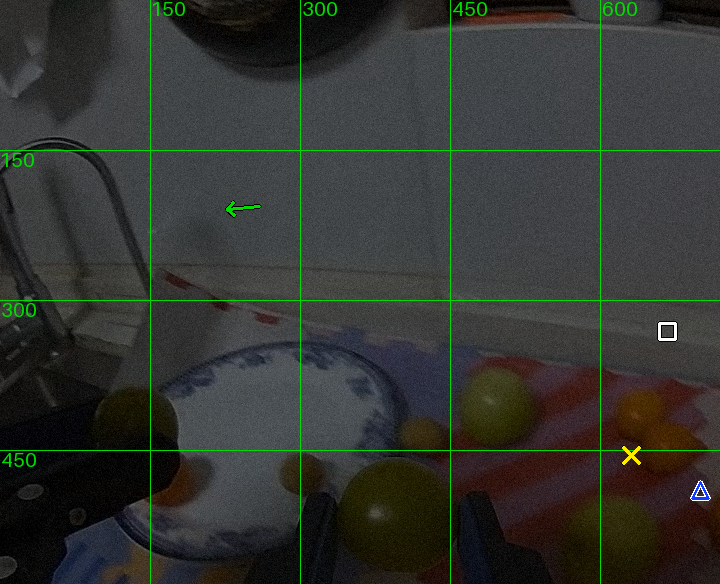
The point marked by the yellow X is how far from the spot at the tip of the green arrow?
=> About 0.388 metres
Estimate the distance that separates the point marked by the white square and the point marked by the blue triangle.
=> About 0.116 metres
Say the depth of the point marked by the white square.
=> About 0.309 metres
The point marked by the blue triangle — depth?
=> About 0.236 metres
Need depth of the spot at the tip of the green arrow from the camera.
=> About 0.459 metres
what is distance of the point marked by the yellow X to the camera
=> About 0.274 metres
